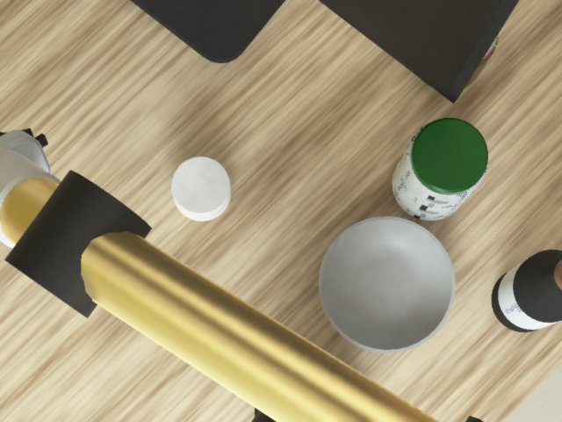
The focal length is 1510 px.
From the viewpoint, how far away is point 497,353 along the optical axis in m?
1.390

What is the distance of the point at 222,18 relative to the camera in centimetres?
142.2

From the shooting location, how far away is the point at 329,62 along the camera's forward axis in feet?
4.685

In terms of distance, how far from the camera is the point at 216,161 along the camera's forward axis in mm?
1369

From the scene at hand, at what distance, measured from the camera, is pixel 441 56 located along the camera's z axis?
1213 mm

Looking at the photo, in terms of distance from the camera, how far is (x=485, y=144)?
1267 millimetres

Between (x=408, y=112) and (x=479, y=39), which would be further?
(x=408, y=112)

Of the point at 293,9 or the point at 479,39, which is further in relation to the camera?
the point at 293,9

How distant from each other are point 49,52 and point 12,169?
1.053 ft

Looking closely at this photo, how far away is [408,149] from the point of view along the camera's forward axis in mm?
1283

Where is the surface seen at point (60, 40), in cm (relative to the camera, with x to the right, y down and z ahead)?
(-20.9, -16.2, 142.5)

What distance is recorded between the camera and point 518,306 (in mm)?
1282

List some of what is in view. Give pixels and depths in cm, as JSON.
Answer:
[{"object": "cylinder", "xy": [201, 188], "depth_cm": 136.5}]

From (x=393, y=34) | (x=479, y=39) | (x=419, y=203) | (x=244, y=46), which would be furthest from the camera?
(x=244, y=46)

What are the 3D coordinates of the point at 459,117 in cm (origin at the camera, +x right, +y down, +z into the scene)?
(16.9, -8.8, 142.3)

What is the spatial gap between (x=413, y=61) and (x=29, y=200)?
368mm

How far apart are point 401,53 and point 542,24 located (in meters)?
0.221

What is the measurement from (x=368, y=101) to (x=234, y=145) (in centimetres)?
13.3
